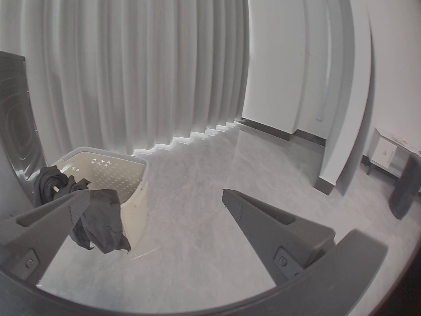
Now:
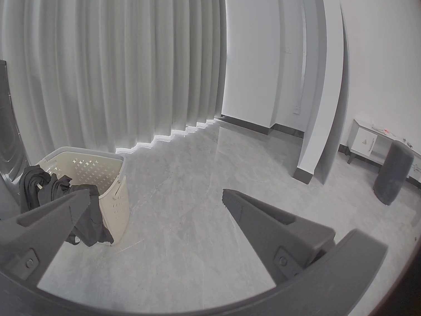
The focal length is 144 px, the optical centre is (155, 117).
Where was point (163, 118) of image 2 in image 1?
[184, 119]
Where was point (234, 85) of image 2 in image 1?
[256, 88]
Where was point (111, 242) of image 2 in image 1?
[128, 250]
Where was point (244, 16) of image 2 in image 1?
[267, 16]
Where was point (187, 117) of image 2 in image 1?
[207, 119]
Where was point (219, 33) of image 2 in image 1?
[242, 33]
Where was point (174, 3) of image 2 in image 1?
[196, 1]
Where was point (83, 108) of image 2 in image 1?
[103, 107]
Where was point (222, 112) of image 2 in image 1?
[243, 115]
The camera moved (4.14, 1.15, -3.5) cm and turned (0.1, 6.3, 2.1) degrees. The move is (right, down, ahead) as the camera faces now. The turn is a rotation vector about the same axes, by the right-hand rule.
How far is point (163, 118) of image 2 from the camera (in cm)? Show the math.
Match in image 1: (184, 119)
Lens distortion: small
Corrected for the turn = (184, 119) rotated by (-0.1, -6.3, -2.1) degrees = (168, 118)
Parallax in x = 168 - 163 = 5 px, too small to triangulate
Estimated depth ≈ 143.8 cm
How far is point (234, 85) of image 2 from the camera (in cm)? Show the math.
Match in image 1: (256, 88)
Lens distortion: too large to triangulate
Estimated depth ≈ 179.2 cm
